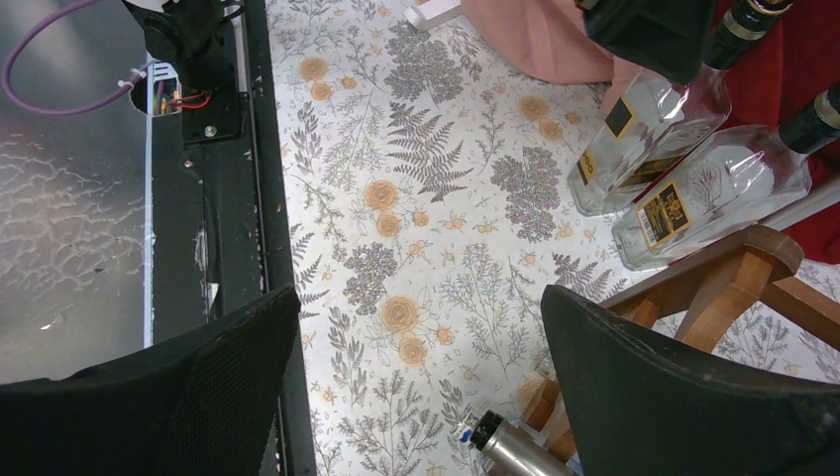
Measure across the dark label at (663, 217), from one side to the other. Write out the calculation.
Physical size ≈ 4.0 cm
Edges: (651, 198), (674, 233)
Apparent size = √((674 - 651)² + (233 - 198)²) = 42 px
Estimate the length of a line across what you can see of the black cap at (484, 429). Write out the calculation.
Physical size ≈ 2.6 cm
Edges: (474, 444), (496, 413)
Apparent size = √((496 - 474)² + (444 - 413)²) = 38 px
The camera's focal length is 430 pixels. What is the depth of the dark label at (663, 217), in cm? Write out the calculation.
Distance from the camera = focal length · physical size / apparent size = 430 · 4.0 / 42 = 41.0 cm
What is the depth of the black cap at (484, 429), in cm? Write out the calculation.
Distance from the camera = focal length · physical size / apparent size = 430 · 2.6 / 38 = 29.4 cm
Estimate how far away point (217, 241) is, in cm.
49.5
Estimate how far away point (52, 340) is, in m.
0.450
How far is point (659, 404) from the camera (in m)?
0.077
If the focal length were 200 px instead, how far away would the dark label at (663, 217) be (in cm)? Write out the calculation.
Distance from the camera = focal length · physical size / apparent size = 200 · 4.0 / 42 = 19.0 cm
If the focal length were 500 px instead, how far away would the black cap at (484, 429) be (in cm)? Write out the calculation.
Distance from the camera = focal length · physical size / apparent size = 500 · 2.6 / 38 = 34.2 cm
